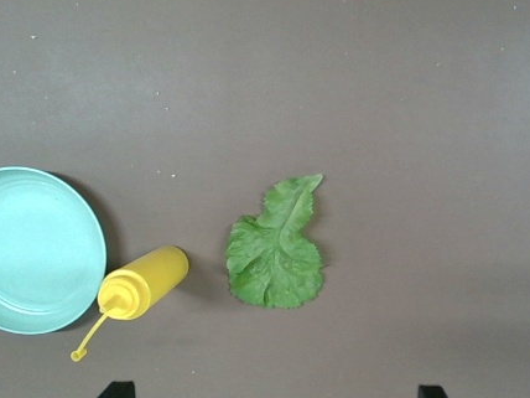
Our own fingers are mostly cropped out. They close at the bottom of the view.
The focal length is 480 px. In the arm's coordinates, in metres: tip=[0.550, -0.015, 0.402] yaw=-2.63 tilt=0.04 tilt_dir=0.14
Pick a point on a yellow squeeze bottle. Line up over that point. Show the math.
Yellow squeeze bottle: pixel (131, 288)
Spot straight below the gripper: (314, 238)
Offset right in the picture ≈ -0.158 m
Offset up in the picture ≈ -0.025 m
Picture right, in the arm's axes = (cos(yaw), sin(yaw)) = (cos(-2.63), sin(-2.63)) = (-0.872, -0.490)
Picture up, in the arm's axes = (-sin(yaw), cos(yaw)) = (0.490, -0.872)
Move = offset right * picture right + offset up * picture up = -0.158 * (-0.872, -0.490) + (-0.025) * (0.490, -0.872) = (0.126, 0.099) m
Goal = tip + move = (0.550, -0.015) + (0.126, 0.099) = (0.676, 0.084) m
Length of the move = sqrt(0.126^2 + 0.099^2) = 0.160 m
Lined up to begin with (within 0.02 m)? 0.160 >= 0.02, so no
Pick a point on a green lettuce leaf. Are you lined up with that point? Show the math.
Green lettuce leaf: pixel (275, 265)
Spot straight below the gripper: (314, 238)
Offset right in the picture ≈ -0.045 m
Offset up in the picture ≈ -0.031 m
Picture right, in the arm's axes = (cos(yaw), sin(yaw)) = (cos(-2.63), sin(-2.63)) = (-0.872, -0.490)
Picture up, in the arm's axes = (-sin(yaw), cos(yaw)) = (0.490, -0.872)
Move = offset right * picture right + offset up * picture up = -0.045 * (-0.872, -0.490) + (-0.031) * (0.490, -0.872) = (0.024, 0.049) m
Goal = tip + move = (0.550, -0.015) + (0.024, 0.049) = (0.574, 0.034) m
Length of the move = sqrt(0.024^2 + 0.049^2) = 0.055 m
Lined up (within 0.02 m)? 0.055 >= 0.02, so no
